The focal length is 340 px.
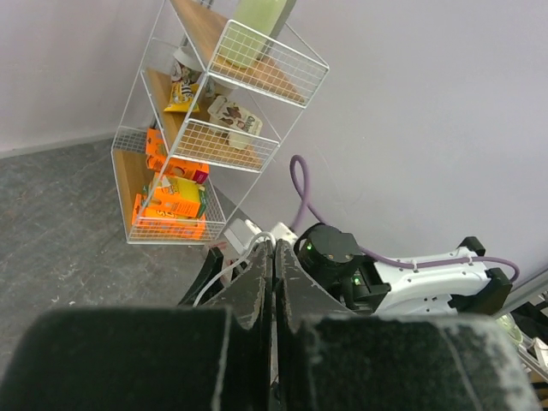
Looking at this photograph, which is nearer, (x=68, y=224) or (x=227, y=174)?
(x=68, y=224)

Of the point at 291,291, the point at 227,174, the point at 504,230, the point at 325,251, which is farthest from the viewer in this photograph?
the point at 227,174

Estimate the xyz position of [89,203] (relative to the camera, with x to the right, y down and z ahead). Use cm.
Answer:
(-40.4, -0.6, 71.0)

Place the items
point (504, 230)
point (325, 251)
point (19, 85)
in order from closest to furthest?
point (325, 251), point (19, 85), point (504, 230)

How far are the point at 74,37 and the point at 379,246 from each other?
0.820 m

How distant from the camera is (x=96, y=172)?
2.553 feet

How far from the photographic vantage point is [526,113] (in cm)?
63.9

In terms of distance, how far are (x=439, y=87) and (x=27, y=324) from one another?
2.779 feet

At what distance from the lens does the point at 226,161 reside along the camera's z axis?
2.089 feet

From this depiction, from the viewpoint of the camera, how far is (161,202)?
2.327 feet

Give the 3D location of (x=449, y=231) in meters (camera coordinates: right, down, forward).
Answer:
(0.393, 0.059, 0.774)

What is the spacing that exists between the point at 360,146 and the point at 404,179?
0.415ft

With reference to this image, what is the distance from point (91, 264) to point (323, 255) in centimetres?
47.5

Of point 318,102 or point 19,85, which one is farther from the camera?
point 318,102

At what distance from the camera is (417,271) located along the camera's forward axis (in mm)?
459

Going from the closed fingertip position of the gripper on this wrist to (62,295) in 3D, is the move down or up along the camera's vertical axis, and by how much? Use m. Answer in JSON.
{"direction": "down", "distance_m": 0.130}

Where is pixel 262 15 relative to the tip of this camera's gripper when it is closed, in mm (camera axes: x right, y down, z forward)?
(-22, -299, 339)

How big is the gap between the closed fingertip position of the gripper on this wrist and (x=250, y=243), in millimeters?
166

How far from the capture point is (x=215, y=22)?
0.648m

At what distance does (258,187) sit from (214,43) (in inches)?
18.09

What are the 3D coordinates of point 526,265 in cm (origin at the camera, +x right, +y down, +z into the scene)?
(53.9, 12.8, 72.6)

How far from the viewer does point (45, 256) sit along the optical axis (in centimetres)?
58.4

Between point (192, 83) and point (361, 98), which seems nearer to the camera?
point (192, 83)

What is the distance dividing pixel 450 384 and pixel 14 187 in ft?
2.673

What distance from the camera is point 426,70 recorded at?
0.688 metres

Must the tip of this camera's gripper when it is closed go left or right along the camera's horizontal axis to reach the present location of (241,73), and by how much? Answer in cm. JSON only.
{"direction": "left", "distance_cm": 5.6}

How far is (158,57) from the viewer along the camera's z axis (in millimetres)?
838
